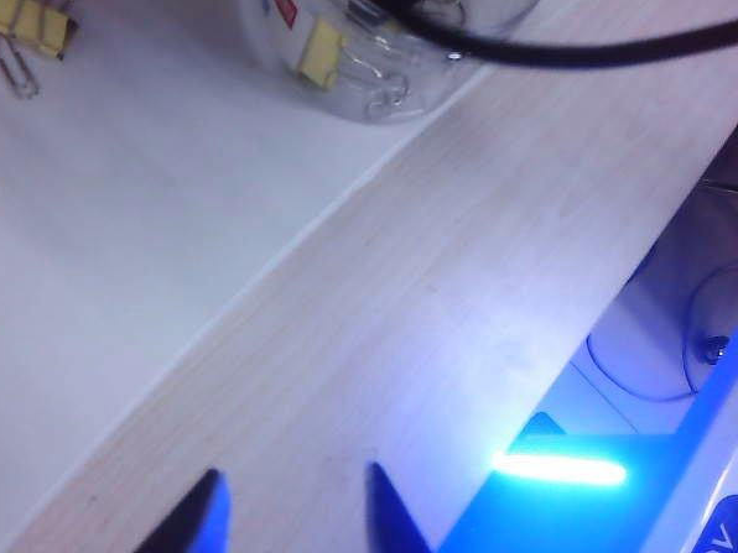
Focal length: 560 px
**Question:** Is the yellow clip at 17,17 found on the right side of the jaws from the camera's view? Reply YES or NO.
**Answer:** NO

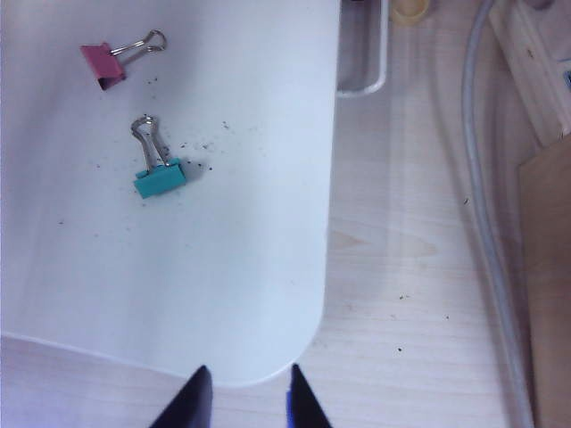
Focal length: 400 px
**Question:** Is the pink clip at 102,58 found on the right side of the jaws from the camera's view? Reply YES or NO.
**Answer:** NO

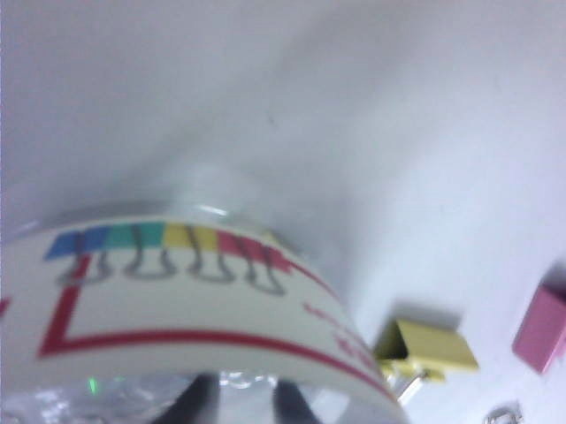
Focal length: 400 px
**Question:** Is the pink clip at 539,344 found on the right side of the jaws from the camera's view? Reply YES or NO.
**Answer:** YES

